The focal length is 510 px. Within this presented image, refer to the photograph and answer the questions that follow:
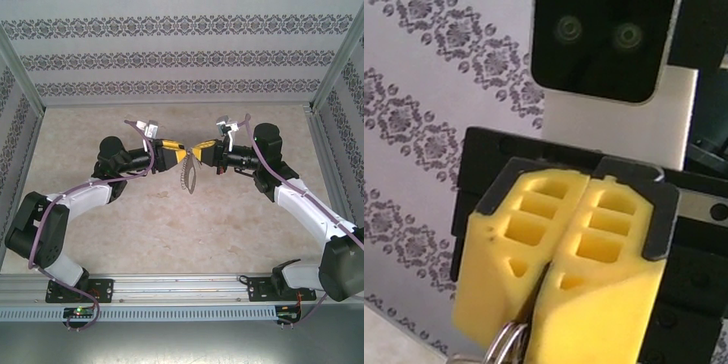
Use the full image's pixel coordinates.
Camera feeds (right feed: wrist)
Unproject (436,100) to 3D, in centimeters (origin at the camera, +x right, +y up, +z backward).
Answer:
(-14.4, 10.7, -66.8)

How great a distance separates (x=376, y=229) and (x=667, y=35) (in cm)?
61.0

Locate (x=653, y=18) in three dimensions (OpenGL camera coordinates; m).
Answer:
(0.030, 0.047, -0.161)

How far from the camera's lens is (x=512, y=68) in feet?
2.190

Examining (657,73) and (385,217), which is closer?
(657,73)

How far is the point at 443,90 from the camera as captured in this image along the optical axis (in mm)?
666

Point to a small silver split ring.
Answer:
[501,351]

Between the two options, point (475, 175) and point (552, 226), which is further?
point (475, 175)

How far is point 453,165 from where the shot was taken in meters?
0.687

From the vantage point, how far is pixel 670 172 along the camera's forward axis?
0.613 feet

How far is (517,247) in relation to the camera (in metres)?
0.126

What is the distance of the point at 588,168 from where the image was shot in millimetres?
178

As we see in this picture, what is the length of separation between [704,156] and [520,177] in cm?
12.7

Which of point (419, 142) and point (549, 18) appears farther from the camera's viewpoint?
point (419, 142)

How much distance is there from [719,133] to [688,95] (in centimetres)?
8.3

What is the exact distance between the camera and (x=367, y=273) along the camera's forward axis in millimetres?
708

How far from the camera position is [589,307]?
0.115m

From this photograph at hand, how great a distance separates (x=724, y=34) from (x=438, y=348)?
0.681m
